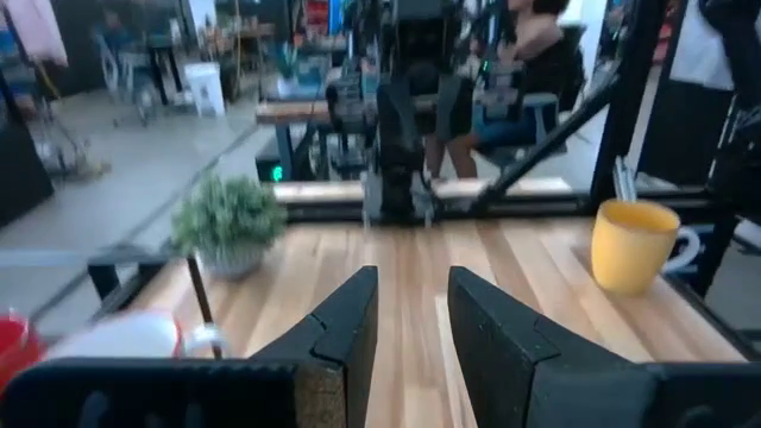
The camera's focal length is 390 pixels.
From the hand camera's perspective, the red mug located at (21, 350) is offset from the gripper centerline by 12 cm down.
For the fingertips to be even with the red mug located at (21, 350), the arm must advance 11 cm.
The yellow mug located at (637, 231) is at a depth of 44 cm.
Measured against the claw, the red mug located at (21, 350) lies left.
The left/right gap between the gripper fingers and the yellow mug located at (637, 231) measures 28 cm right.
